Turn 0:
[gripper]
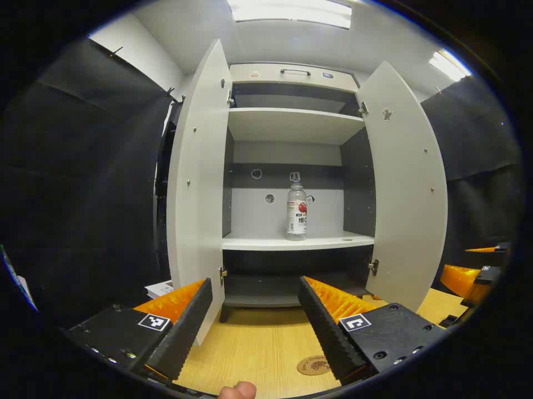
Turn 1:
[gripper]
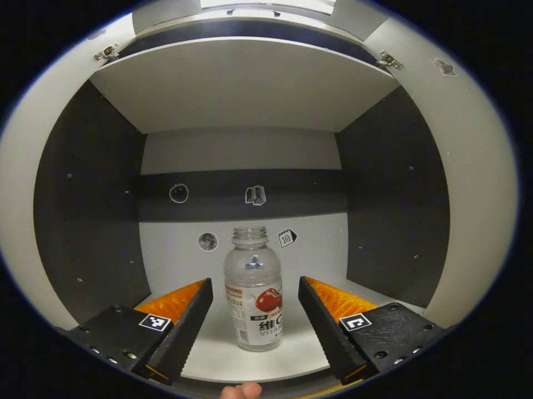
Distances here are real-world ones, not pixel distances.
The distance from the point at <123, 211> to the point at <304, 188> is 0.37m.
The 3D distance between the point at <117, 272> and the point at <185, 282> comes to 0.15m.
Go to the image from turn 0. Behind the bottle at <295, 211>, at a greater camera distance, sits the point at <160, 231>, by 0.36m.
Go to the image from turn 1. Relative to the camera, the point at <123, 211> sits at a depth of 0.24m.
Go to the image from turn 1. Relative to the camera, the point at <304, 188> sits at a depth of 0.37m.
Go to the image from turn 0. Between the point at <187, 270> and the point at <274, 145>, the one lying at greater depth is the point at <274, 145>.
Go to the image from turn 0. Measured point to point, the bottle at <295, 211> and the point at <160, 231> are 0.80m apart.
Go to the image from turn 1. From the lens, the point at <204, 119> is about 0.31m away.
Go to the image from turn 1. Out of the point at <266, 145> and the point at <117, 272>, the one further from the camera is the point at <266, 145>.
